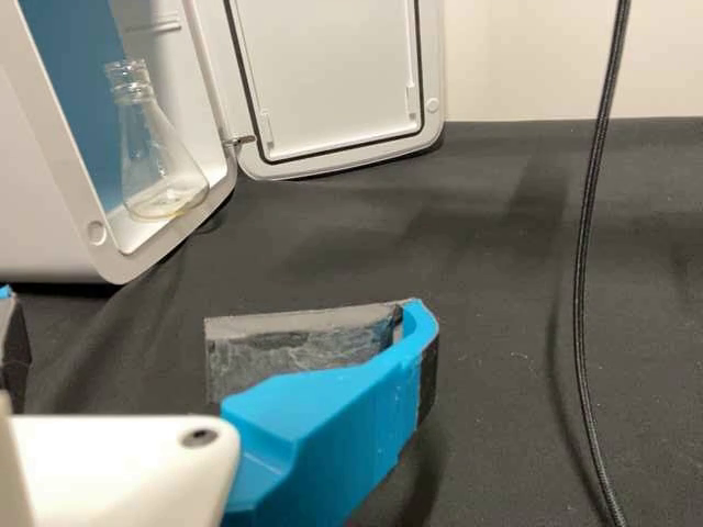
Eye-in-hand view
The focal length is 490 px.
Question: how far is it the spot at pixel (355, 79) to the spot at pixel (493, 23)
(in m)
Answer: 0.215 metres

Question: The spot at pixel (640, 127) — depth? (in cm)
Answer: 60.4 centimetres

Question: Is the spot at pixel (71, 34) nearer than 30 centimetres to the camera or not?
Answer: no

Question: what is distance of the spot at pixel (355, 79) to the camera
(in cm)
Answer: 58.3 centimetres

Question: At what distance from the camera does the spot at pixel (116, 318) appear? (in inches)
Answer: 14.8 inches

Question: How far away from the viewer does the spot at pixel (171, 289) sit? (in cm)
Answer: 40.9 centimetres

